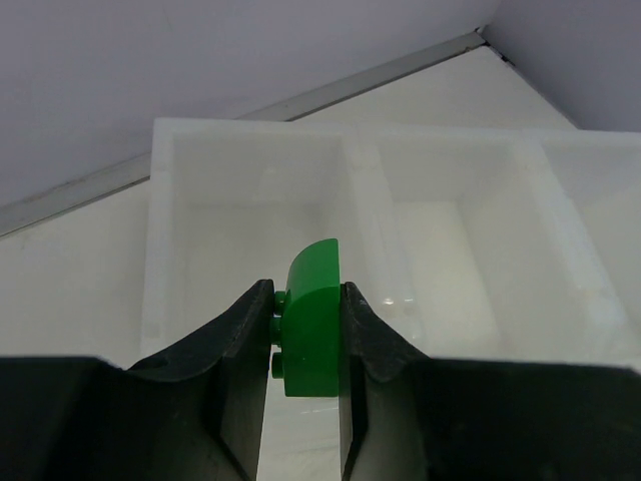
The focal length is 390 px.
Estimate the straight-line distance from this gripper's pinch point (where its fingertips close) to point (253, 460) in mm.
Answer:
59

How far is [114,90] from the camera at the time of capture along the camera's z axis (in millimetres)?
254

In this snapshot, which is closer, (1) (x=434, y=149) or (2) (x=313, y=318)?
(2) (x=313, y=318)

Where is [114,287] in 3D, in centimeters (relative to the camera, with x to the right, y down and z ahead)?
(-12.7, 2.5, 24.5)

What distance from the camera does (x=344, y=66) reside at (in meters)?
0.379

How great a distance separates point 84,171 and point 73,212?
4.3 centimetres

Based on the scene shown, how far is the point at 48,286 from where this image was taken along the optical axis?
0.780 ft

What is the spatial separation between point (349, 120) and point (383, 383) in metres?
0.328

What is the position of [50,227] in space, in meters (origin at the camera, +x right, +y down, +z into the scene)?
(-0.174, -0.012, 0.254)

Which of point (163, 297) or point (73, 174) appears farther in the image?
point (73, 174)

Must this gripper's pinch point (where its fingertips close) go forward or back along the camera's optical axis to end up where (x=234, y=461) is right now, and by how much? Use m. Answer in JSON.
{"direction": "back", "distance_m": 0.063}

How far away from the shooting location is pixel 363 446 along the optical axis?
0.069m

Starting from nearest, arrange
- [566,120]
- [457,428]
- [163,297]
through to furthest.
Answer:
1. [457,428]
2. [163,297]
3. [566,120]

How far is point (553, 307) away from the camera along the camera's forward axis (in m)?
0.240

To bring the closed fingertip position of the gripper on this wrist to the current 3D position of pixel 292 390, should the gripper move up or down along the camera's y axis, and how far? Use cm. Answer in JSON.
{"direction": "down", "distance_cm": 3.0}

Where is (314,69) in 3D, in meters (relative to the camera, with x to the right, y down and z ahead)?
(-0.001, -0.162, 0.358)

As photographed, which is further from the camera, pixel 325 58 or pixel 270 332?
pixel 325 58

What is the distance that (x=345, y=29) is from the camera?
1.115 ft

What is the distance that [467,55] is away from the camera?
1.423 ft

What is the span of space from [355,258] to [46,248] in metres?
0.196

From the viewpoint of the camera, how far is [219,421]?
74mm

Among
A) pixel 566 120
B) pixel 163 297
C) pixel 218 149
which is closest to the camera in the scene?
pixel 163 297

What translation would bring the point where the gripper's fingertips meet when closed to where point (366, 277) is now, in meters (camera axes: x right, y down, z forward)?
(0.032, -0.001, 0.059)

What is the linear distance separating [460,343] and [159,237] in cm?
20.8

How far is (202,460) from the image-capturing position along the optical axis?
70 millimetres

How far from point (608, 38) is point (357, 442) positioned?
0.510 m

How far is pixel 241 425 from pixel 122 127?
25.9cm
